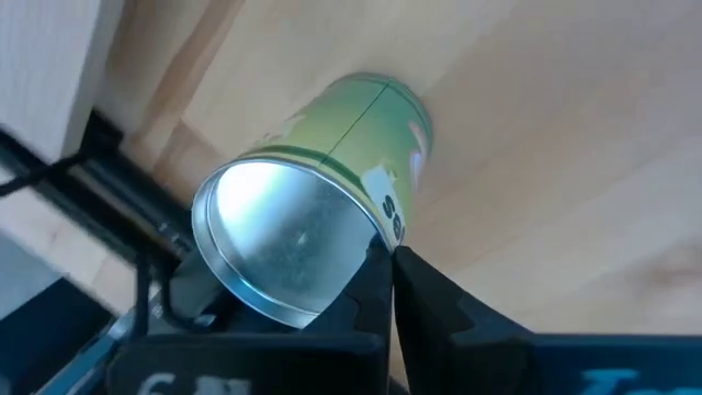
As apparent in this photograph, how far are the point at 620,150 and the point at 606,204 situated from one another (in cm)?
3.0

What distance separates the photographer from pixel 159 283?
265mm

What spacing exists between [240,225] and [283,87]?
0.099 m

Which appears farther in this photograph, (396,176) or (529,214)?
(529,214)

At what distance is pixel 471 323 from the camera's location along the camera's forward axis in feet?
0.202

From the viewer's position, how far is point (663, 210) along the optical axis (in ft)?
0.573

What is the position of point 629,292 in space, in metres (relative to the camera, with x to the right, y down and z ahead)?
(0.160, 0.053, 0.204)

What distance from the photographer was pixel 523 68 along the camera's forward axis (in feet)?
0.526

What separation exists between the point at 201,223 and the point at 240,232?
0.014 metres

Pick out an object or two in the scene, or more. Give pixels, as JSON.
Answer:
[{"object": "green can", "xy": [328, 188]}]

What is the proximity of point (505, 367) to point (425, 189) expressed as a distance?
170 millimetres

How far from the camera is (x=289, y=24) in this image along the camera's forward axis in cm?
17.9

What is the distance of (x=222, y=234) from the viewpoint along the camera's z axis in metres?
0.132

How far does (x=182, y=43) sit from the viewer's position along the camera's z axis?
0.200m

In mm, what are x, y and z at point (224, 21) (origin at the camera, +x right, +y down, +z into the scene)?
(-69, -96, 187)

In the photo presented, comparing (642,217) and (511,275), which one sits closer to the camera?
(642,217)

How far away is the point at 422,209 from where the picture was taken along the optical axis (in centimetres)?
21.4

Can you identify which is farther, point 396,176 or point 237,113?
point 237,113
